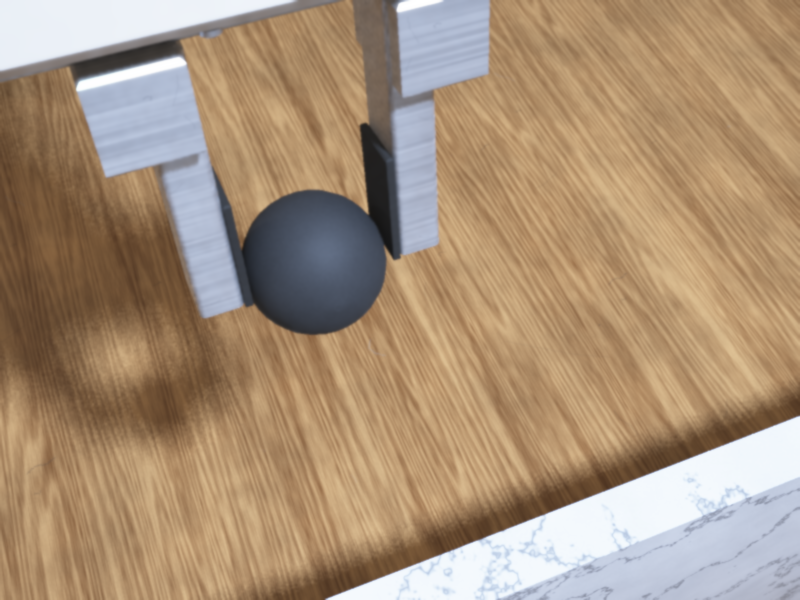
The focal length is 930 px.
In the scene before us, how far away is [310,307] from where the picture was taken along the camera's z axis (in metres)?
0.239

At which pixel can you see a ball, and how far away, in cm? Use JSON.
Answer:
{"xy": [314, 262], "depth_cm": 23.5}

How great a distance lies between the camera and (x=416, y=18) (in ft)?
0.659

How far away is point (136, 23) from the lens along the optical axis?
0.171 meters

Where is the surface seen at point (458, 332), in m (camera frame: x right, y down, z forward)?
(0.036, 0.020, 0.573)

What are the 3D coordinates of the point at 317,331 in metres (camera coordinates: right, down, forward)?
(-0.022, 0.008, 0.248)

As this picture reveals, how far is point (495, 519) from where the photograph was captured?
502 mm

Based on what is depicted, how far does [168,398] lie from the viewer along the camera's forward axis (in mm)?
540

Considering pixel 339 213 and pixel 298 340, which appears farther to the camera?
pixel 298 340

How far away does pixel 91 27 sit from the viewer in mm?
169

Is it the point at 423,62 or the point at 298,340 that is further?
the point at 298,340

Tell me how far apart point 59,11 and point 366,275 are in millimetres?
103

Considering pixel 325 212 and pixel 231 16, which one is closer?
pixel 231 16

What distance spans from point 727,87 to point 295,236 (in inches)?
22.57

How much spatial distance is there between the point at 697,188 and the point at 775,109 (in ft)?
0.368

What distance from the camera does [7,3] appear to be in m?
0.160

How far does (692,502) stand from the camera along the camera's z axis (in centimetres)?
32.0

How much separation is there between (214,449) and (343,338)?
0.339 ft
